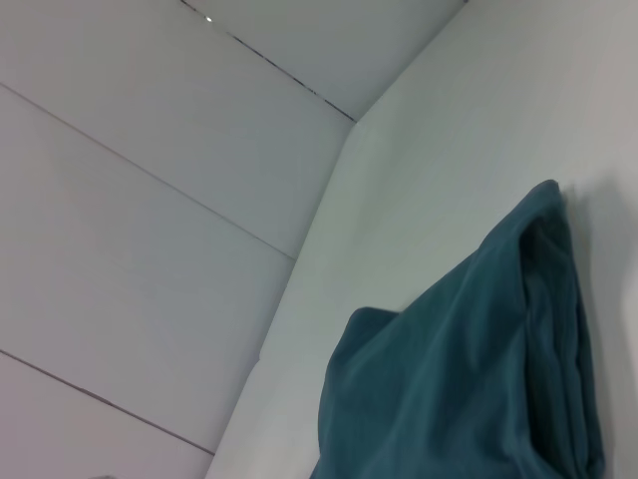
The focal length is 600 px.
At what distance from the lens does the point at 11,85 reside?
101.8 cm

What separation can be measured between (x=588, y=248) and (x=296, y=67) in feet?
3.098

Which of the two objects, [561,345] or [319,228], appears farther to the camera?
[319,228]

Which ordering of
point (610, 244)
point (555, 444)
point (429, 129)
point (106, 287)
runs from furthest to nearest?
point (106, 287)
point (429, 129)
point (610, 244)
point (555, 444)

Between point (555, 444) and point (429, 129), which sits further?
point (429, 129)

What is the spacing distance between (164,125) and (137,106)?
5.8 cm

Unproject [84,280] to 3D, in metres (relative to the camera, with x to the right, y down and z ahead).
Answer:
(-0.381, 0.062, 0.962)

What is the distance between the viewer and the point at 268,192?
117.5 centimetres

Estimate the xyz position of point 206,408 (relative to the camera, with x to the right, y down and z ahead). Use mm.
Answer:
(-188, 265, 964)

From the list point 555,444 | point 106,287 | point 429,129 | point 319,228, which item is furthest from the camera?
point 319,228

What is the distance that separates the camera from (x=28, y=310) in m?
0.910

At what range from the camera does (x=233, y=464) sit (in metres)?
0.821

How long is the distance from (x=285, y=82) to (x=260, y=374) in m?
0.625

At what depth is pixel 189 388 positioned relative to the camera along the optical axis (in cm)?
96.4

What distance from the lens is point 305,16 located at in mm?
1138

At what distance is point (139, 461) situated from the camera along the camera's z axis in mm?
895

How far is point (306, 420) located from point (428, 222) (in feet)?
0.851

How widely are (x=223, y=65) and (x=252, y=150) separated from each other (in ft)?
0.597

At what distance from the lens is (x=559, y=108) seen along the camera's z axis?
0.538m

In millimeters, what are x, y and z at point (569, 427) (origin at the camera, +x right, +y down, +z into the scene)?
(127, 96, 316)

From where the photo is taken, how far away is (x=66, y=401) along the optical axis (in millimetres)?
885

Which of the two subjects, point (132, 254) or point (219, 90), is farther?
point (219, 90)

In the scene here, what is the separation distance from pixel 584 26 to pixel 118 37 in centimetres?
85.1
